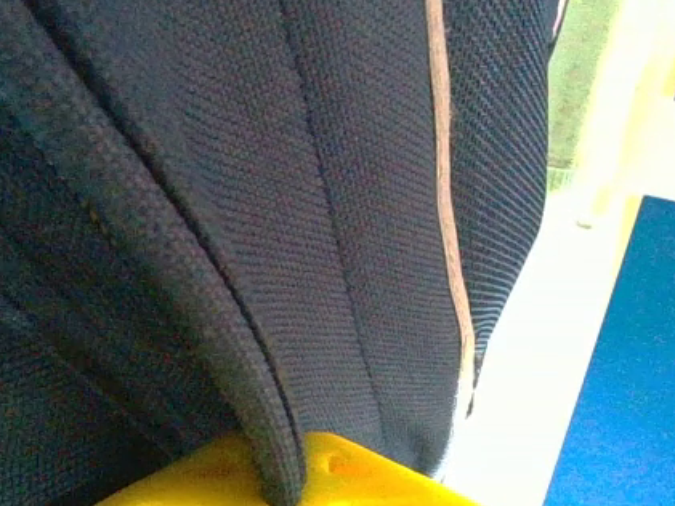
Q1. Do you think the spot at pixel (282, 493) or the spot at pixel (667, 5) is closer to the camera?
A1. The spot at pixel (282, 493)

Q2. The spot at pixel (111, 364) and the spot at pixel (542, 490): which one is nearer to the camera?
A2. The spot at pixel (111, 364)

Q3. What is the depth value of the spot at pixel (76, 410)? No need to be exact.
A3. 0.07 meters

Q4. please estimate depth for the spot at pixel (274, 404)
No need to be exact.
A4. 0.07 meters

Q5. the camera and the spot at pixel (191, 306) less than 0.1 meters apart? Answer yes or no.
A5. Yes

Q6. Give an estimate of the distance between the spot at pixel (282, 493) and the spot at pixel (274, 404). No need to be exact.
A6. 0.01 meters

